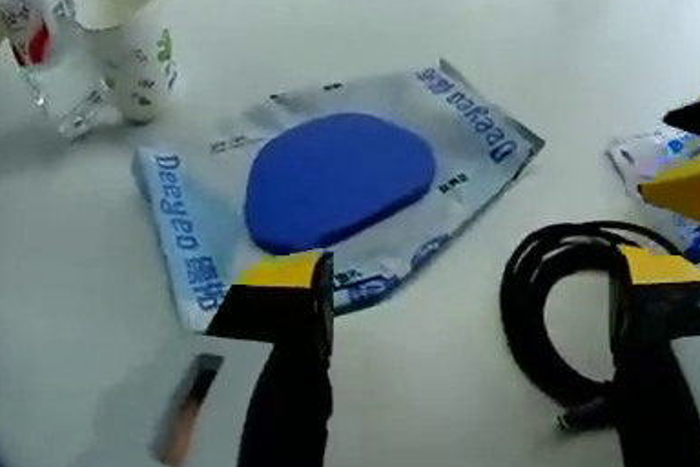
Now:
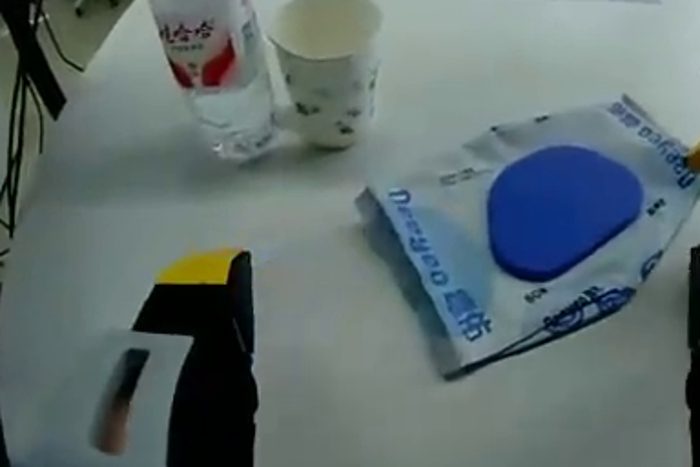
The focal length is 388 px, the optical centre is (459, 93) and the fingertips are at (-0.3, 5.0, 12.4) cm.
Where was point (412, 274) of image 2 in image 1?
[157, 237]
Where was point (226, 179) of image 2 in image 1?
[62, 154]
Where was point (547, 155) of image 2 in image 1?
[328, 123]
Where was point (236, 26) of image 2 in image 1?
[47, 7]
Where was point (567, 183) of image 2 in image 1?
[344, 153]
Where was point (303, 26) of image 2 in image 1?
[116, 3]
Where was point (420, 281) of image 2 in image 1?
[161, 244]
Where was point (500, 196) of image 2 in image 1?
[265, 164]
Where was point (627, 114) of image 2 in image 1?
[441, 80]
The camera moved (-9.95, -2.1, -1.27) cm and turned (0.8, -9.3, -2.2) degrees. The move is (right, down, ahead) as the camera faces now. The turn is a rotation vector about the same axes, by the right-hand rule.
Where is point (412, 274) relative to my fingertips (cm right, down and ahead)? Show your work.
In image 1: (157, 237)
Lens distortion: too large to triangulate
Estimated depth ≈ 18.3 cm
Right of the camera ≈ -2.4 cm
Down from the camera ≈ 9.3 cm
From the fingertips = (right, down, depth) - fingertips = (-2.4, 9.3, 18.3) - (-0.3, 5.0, 12.4) = (-2.1, 4.3, 5.9) cm
Is that point where the fingertips would close? no
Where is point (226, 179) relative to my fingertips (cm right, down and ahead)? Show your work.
In image 1: (62, 154)
Lens distortion: too large to triangulate
Estimated depth ≈ 20.7 cm
Right of the camera ≈ -14.5 cm
Down from the camera ≈ 5.4 cm
From the fingertips = (right, down, depth) - fingertips = (-14.5, 5.4, 20.7) - (-0.3, 5.0, 12.4) = (-14.2, 0.4, 8.3) cm
Is that point where the fingertips would close? no
